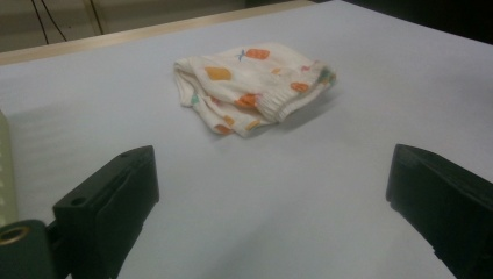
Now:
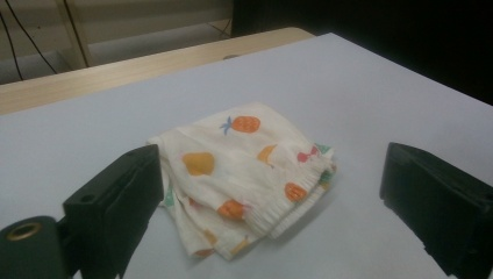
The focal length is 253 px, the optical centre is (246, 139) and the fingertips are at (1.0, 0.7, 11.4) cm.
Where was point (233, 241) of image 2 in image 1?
[247, 120]
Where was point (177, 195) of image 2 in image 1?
[201, 96]
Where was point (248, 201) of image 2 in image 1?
[259, 91]
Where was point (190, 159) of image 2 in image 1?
[211, 70]
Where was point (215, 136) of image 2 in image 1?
[232, 61]
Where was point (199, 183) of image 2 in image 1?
[219, 85]
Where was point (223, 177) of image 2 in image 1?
[239, 82]
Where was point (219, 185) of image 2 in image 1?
[235, 85]
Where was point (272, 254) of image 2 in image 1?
[281, 134]
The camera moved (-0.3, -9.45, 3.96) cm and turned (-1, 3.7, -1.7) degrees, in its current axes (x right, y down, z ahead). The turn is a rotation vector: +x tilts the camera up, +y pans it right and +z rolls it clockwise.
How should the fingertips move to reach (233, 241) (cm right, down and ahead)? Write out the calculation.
Same point in image 1: (247, 120)
Lens distortion: small
With the camera's turn undone = (247, 120) rotated by (1, -3.7, 1.7) degrees = (231, 115)
Shift in y = 115 - 241 = -126 px
Pixels from centre = 115 - 139 = -24 px
Depth = (focal length · move down - pixels from centre · move ahead) / shift = (253 · (-9.45) - (-24) · 3.96) / (-126) = (-2390.85 - (-95.04)) / (-126) = -2295.81 / (-126) = 18.2 cm
Right of the camera = (x - centre x) · depth / focal length = (233 - 246) · 18.2 / 253 = -0.9 cm
Down from the camera = (y - centre y) · depth / focal length = (241 - 139) · 18.2 / 253 = 7.3 cm
From the fingertips = (right, down, depth) - fingertips = (-0.9, 7.3, 18.2) - (1.0, 0.7, 11.4) = (-1.9, 6.6, 6.8) cm
Would the fingertips close on that exact spot? no
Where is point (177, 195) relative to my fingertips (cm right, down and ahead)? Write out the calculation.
Same point in image 1: (201, 96)
Lens distortion: small
With the camera's turn undone = (201, 96) rotated by (1, -3.7, 1.7) degrees = (185, 89)
Shift in y = 89 - 195 = -106 px
Pixels from centre = 89 - 139 = -50 px
Depth = (focal length · move down - pixels from centre · move ahead) / shift = (253 · (-9.45) - (-50) · 3.96) / (-106) = (-2390.85 - (-198)) / (-106) = -2192.85 / (-106) = 20.7 cm
Right of the camera = (x - centre x) · depth / focal length = (177 - 246) · 20.7 / 253 = -5.6 cm
Down from the camera = (y - centre y) · depth / focal length = (195 - 139) · 20.7 / 253 = 4.6 cm
From the fingertips = (right, down, depth) - fingertips = (-5.6, 4.6, 20.7) - (1.0, 0.7, 11.4) = (-6.6, 3.9, 9.3) cm
Would the fingertips close on that exact spot? no
